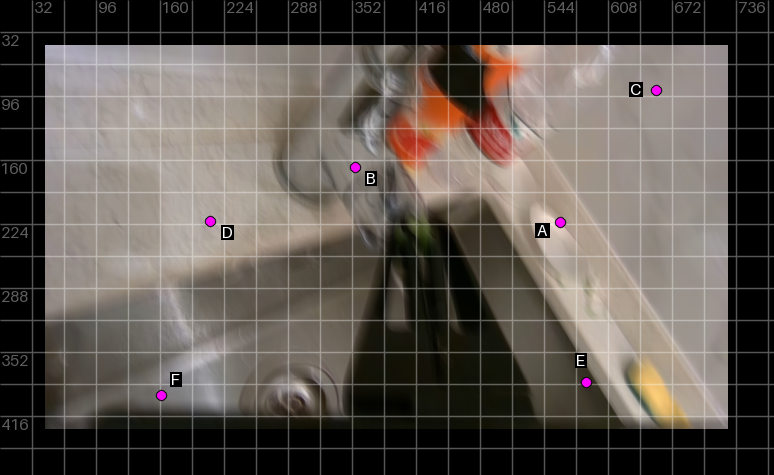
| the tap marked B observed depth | 8 inches |
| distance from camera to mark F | 12 inches |
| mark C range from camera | 15 inches |
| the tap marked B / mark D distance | 4 inches |
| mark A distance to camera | 19 inches |
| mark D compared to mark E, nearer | mark D |
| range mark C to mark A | 7 inches |
